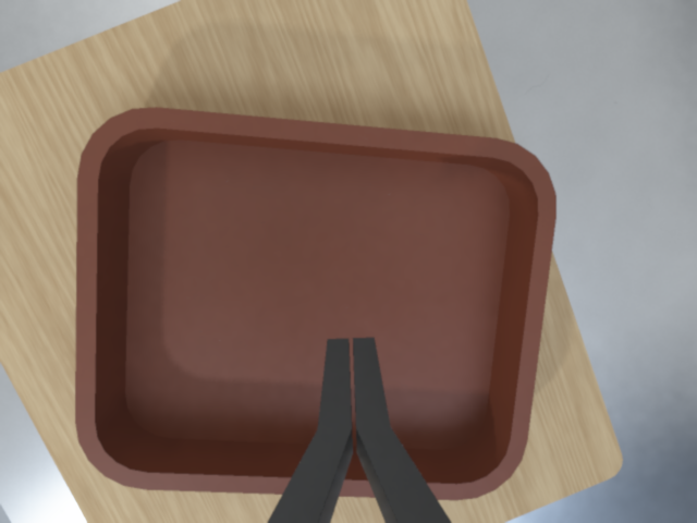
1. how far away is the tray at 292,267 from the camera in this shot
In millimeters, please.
180 millimeters
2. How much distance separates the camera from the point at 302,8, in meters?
0.172 meters
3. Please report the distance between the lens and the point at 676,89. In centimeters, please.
18.7 centimeters
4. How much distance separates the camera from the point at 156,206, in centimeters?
17.4 centimeters
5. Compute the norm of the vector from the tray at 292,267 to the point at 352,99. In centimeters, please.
7.3 centimeters
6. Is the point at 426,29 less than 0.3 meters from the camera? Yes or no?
Yes
